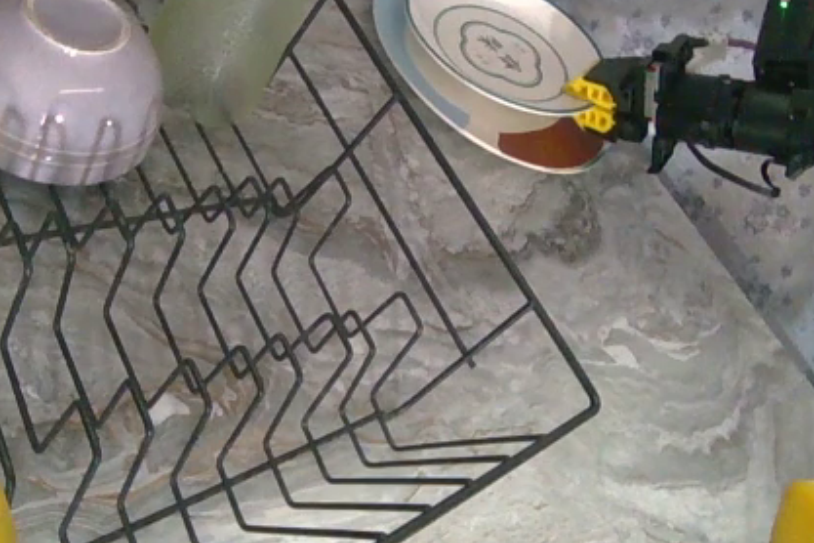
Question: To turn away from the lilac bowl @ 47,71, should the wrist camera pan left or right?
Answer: right

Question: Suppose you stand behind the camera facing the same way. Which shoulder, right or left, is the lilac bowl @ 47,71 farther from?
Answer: right

